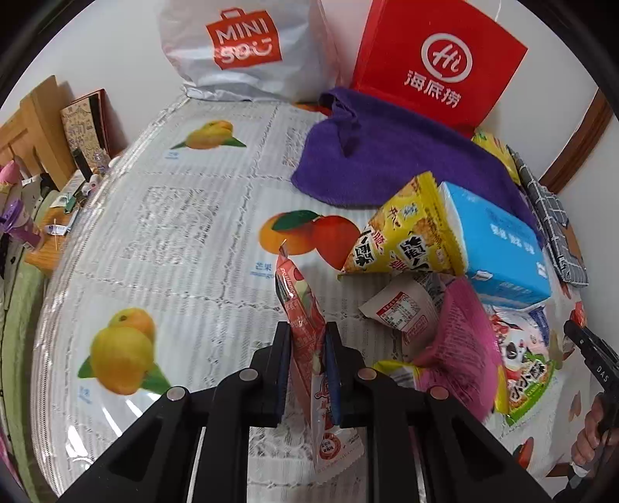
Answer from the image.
From the camera, how far is the spot at (328, 125)? (Unit: millimetres) Spell it out.
Answer: Two hundred millimetres.
Depth-wise, how much farther is the spot at (460, 136) than the spot at (289, 355)? (Unit: millimetres) Spell it out.
Answer: Two hundred one millimetres.
depth of the spot at (358, 298)
(Unit: millimetres) Spell it out.
Answer: One hundred sixty-eight millimetres.
How far away does the thin red sachet at (300, 306) sit from the point where this was shot? (Unit: millimetres) Spell it out.
Answer: One hundred thirteen millimetres.
how far apart the spot at (289, 355) and the thin red sachet at (300, 306)
(Unit: millimetres) Spell it out.
Answer: Twenty-seven millimetres.
How far would I have to move to get from the spot at (460, 136) to the spot at (127, 363) in a straight line? (Unit: millimetres) Spell it out.
Answer: Five hundred eleven millimetres.
Length of the straight line joining the spot at (115, 280) and the spot at (328, 125)? (Unit: millimetres) Spell it out.
Answer: Two hundred thirty-two millimetres.
What is the true 3D distance from the spot at (358, 298) to the spot at (310, 298)? (Unit: millimetres) Spell it out.
Answer: Sixty-three millimetres.
